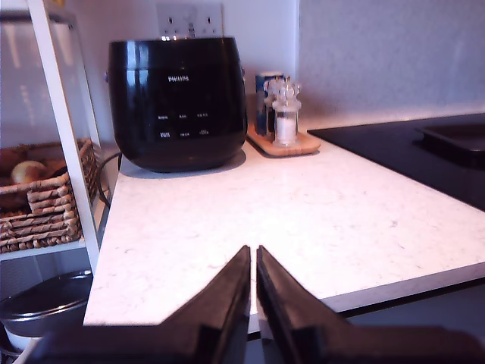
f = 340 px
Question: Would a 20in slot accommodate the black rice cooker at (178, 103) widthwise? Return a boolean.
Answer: true

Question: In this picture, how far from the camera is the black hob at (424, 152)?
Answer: 28.0in

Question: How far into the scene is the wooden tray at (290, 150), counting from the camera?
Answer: 27.6in

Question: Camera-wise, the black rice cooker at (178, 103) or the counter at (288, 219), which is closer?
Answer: the counter

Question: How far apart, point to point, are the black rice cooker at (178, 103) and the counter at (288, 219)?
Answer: 10.4in

